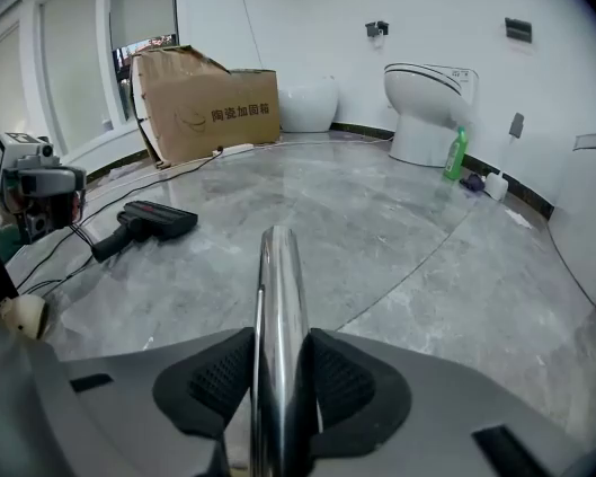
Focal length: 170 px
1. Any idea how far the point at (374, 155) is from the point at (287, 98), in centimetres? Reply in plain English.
The direct distance between the point at (374, 155) and the point at (287, 98) works out to 113.5 cm.
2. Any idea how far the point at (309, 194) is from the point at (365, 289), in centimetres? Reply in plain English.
The direct distance between the point at (309, 194) and the point at (365, 289) works out to 27.8 cm.
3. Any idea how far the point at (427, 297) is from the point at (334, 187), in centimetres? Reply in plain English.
The direct distance between the point at (427, 297) and the point at (334, 187) works out to 34.3 cm.
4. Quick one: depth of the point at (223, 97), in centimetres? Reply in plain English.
The depth of the point at (223, 97) is 73.2 cm.
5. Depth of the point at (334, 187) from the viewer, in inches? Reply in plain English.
The camera sees the point at (334, 187) at a depth of 17.8 in.
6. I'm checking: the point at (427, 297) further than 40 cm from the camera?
no
